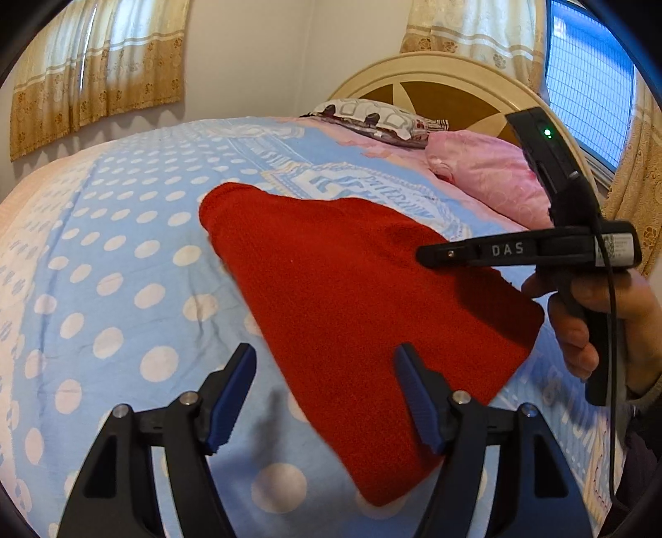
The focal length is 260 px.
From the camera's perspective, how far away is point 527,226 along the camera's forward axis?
1.479 feet

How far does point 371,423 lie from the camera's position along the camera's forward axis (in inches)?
4.43

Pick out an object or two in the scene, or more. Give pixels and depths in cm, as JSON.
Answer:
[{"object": "patterned pillow", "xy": [372, 120], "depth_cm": 86.3}, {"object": "pink pillow", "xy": [488, 182], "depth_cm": 48.7}, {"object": "blue polka-dot bedspread", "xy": [123, 289], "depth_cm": 17.9}, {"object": "rounded headboard", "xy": [435, 86], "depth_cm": 83.5}, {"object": "red knitted sweater", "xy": [364, 314], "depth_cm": 15.9}]

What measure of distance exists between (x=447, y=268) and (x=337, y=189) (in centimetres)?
25.5

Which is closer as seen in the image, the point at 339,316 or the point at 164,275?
the point at 339,316

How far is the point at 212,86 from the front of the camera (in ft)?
4.308

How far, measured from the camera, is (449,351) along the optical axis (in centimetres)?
14.8

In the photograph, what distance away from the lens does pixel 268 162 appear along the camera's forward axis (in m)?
0.447

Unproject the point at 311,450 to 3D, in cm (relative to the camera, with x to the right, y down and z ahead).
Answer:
(-0.6, 9.6, 12.2)

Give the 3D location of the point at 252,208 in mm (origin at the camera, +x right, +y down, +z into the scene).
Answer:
(-63, -67, 214)

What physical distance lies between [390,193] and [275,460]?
0.435 metres

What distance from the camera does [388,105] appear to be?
0.855m

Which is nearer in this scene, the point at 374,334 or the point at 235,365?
the point at 235,365

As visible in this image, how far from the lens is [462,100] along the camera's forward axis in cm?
76.7

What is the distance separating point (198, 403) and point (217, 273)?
16.2 centimetres

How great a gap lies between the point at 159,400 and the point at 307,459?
0.318ft

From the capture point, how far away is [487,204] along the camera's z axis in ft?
1.689

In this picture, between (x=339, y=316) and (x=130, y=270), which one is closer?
(x=339, y=316)
